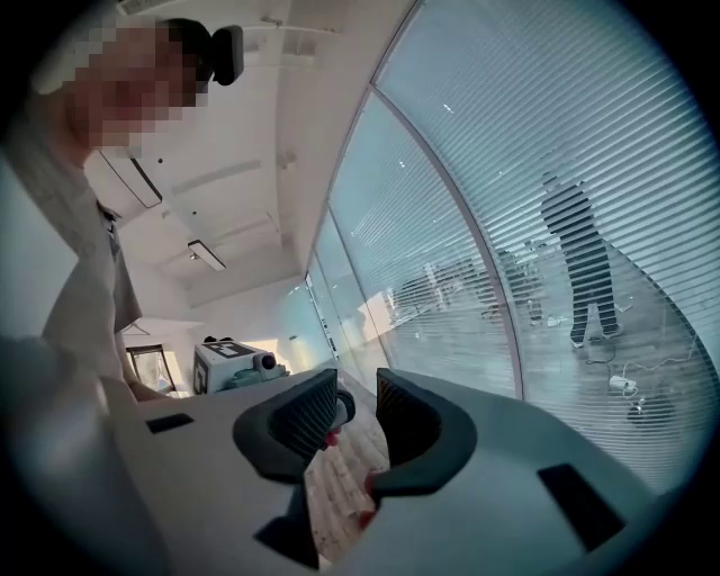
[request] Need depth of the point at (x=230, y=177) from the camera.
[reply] 174.7 cm
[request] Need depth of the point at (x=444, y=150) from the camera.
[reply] 51.9 cm
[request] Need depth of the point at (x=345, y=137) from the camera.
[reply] 99.4 cm
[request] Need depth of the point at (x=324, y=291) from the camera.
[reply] 281.9 cm
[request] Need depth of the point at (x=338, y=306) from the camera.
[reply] 235.0 cm
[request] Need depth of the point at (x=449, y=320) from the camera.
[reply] 76.5 cm
